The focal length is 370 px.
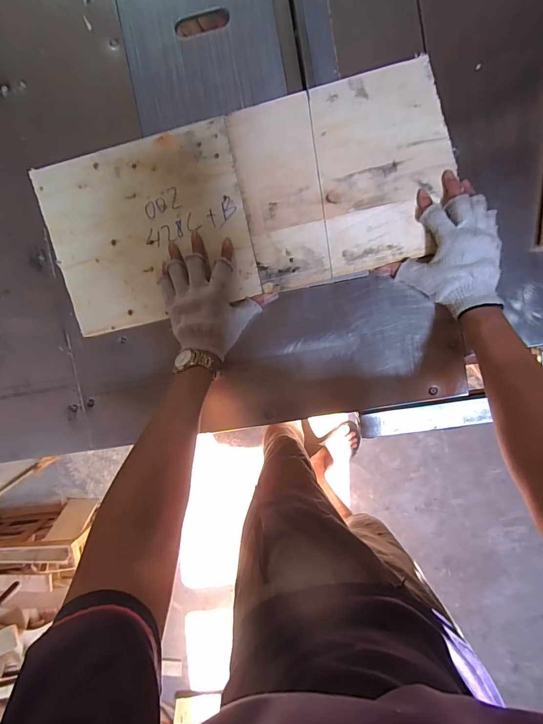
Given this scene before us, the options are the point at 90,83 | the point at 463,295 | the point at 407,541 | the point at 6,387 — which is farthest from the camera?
the point at 407,541

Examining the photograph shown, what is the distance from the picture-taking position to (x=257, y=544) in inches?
22.46

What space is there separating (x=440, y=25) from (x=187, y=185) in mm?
396

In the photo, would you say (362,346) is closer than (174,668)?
Yes

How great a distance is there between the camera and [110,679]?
0.747ft

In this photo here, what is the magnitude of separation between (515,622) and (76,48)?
1815mm

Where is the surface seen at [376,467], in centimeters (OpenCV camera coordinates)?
(35.7, 35.9, 125.6)

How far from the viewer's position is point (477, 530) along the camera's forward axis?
1.210m

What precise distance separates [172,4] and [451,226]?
1.601ft

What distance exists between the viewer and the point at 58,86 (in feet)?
1.718

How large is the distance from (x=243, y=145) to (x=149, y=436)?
405 mm

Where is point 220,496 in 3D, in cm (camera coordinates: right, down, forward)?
(-20.1, 52.8, 145.0)

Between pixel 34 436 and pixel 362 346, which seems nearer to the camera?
pixel 362 346

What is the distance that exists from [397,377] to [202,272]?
0.316 metres

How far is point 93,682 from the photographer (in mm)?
221

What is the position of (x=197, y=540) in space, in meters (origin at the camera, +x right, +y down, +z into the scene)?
(-0.284, 0.681, 1.405)

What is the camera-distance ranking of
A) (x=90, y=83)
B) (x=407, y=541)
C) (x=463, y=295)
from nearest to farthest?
(x=463, y=295) → (x=90, y=83) → (x=407, y=541)

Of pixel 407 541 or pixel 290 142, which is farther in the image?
pixel 407 541

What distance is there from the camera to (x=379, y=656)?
37.4 centimetres

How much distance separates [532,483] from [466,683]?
0.856ft

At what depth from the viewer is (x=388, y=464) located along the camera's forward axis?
4.105ft

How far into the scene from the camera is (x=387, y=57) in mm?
494

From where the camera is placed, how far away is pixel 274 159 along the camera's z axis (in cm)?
50.8
